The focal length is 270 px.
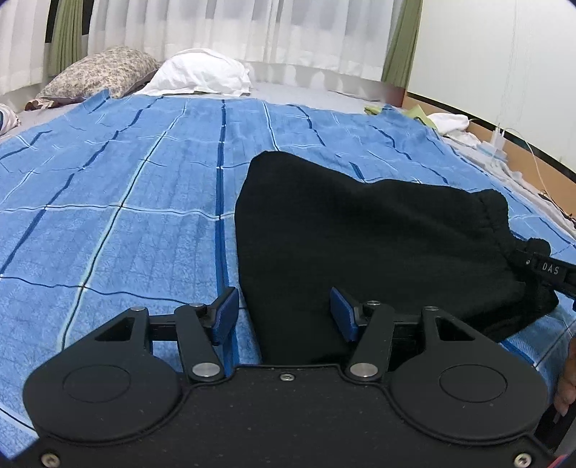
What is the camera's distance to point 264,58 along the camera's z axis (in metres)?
1.43

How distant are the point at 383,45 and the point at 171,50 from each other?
1376 mm

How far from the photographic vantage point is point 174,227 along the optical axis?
22.5cm

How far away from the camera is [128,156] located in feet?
1.10

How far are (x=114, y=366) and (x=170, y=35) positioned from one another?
1801 mm

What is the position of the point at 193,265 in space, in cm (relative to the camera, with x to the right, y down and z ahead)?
(-7.1, 3.0, 19.2)

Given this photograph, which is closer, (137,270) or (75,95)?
(137,270)

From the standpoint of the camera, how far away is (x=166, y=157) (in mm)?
347

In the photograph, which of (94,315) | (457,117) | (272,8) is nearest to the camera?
(94,315)

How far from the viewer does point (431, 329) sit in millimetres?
76

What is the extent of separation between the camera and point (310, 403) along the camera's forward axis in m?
0.05

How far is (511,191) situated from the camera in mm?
485

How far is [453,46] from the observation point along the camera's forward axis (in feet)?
3.27

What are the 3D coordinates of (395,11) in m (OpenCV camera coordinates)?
(0.740, -1.458, 1.288)

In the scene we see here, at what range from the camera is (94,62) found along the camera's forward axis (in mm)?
790

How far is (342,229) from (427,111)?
148.7cm

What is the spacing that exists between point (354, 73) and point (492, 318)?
181.4 centimetres

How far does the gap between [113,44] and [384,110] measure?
1.64 meters

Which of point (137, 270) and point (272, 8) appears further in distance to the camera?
point (272, 8)

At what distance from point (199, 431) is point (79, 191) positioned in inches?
12.53

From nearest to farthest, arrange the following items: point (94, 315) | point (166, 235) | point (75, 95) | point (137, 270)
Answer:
point (94, 315)
point (137, 270)
point (166, 235)
point (75, 95)

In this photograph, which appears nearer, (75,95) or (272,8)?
(75,95)

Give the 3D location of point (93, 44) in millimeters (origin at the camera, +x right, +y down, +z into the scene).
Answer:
(-1246, -1159, 1078)
